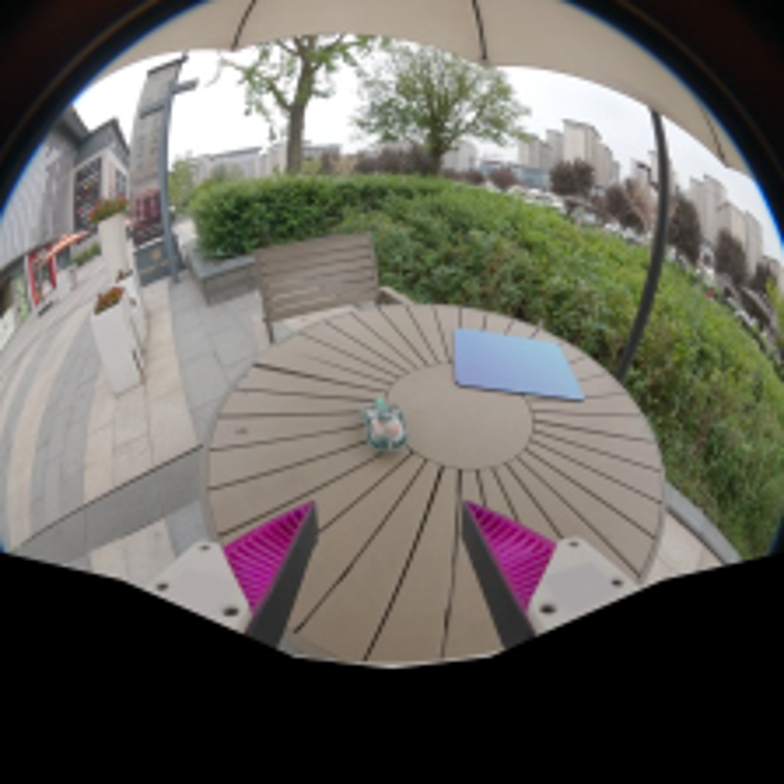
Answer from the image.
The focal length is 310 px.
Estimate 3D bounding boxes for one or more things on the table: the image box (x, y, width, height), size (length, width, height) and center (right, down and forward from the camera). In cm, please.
- small teal figurine: [364, 399, 42, 53], [8.4, 5.1, 2.1], [-1.1, 4.9, 43.4] cm

